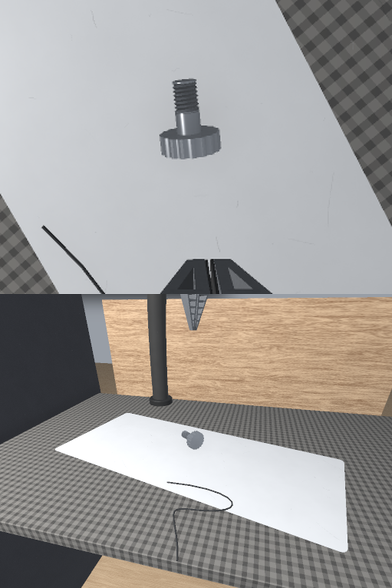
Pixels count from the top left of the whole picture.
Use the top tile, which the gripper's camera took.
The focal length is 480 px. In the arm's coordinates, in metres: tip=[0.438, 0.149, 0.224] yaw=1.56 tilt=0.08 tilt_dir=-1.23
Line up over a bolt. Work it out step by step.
Bolt: at (189, 127)
Where the gripper would land: (209, 99)
Gap right in the picture ≈ -0.016 m
Gap up in the picture ≈ -0.016 m
Picture right, in the arm's axes = (cos(yaw), sin(yaw)) = (cos(1.56), sin(1.56)) = (0.011, 1.000)
Picture up, in the arm's axes = (-sin(yaw), cos(yaw)) = (-1.000, 0.011)
Move = gap right · picture right + gap up · picture up = -0.016 · (0.011, 1.000) + (-0.016) · (-1.000, 0.011) = (0.016, -0.016) m
New position = tip + move = (0.438, 0.149) + (0.016, -0.016) = (0.454, 0.133) m
Distance to move = √(0.016² + (-0.016)²) = 0.023 m
Lined up before moving (within 0.02 m)? 0.023 ≥ 0.02, so no
